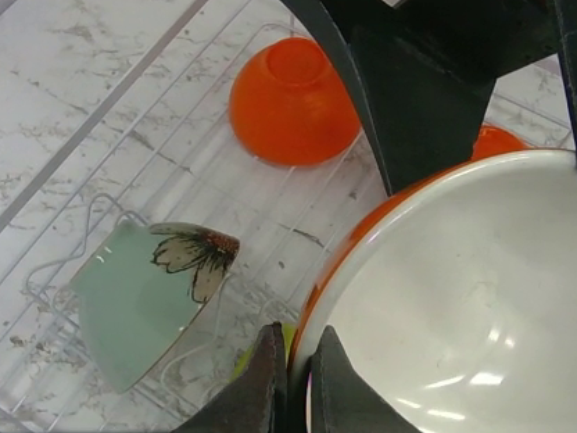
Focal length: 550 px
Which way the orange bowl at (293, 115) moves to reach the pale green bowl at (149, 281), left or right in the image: left.
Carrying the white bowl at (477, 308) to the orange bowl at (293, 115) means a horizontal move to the left in the frame.
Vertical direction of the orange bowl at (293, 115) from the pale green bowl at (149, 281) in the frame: up
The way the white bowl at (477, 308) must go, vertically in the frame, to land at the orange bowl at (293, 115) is up.
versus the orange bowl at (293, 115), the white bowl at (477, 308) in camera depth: closer
